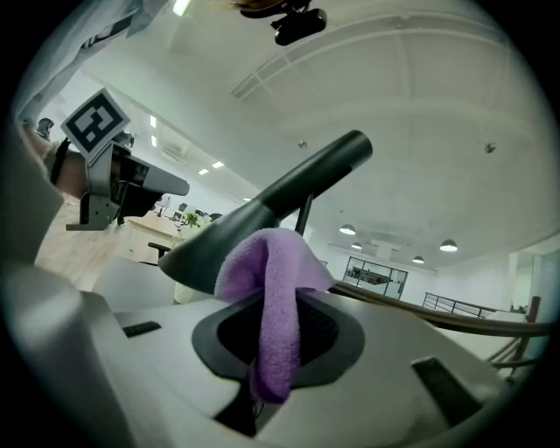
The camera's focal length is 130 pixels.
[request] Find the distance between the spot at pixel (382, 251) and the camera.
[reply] 5.01 m
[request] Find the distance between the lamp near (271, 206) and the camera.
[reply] 0.15 m
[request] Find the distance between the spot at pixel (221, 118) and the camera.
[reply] 1.99 m
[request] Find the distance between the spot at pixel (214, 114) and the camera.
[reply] 1.88 m
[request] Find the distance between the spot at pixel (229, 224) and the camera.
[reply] 0.13 m
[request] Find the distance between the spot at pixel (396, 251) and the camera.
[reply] 5.04 m
